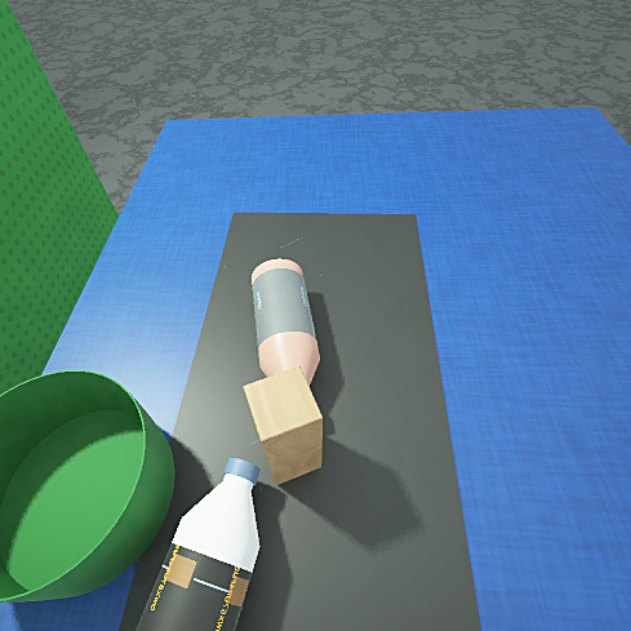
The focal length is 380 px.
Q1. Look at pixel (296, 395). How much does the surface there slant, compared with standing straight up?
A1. approximately 90 degrees

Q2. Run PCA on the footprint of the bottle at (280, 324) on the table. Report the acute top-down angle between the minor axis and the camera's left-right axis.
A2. approximately 9 degrees

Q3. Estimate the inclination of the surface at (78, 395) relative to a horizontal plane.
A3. approximately 89 degrees

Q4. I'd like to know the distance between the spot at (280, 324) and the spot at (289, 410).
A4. approximately 136mm

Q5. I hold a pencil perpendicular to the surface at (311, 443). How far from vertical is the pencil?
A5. approximately 90 degrees

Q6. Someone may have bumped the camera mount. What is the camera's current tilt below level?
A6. approximately 54 degrees

